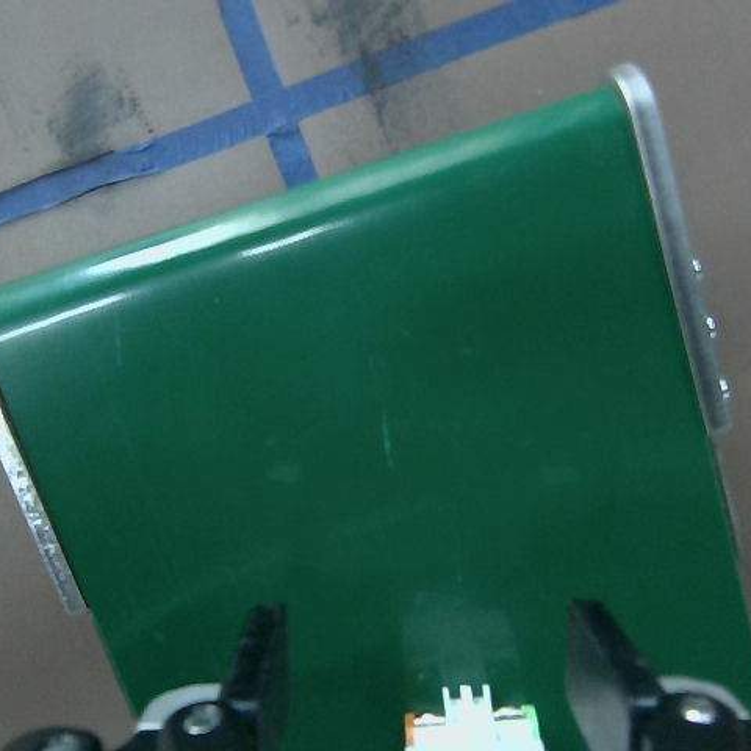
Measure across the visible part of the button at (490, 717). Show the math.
Physical span ≈ 2.9 cm
Opposite edges: (413, 717), (535, 717)
Apparent span = 535 − 413 = 122 px
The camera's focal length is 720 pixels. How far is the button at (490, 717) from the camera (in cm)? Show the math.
Distance from the camera = focal length × physical span / apparent span = 720 × 2.9 / 122 = 17.1 cm
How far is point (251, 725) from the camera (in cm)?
10.7
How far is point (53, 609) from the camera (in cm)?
25.3
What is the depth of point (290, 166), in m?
0.222
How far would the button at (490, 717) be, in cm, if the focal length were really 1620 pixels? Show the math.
Distance from the camera = focal length × physical span / apparent span = 1620 × 2.9 / 122 = 38.5 cm
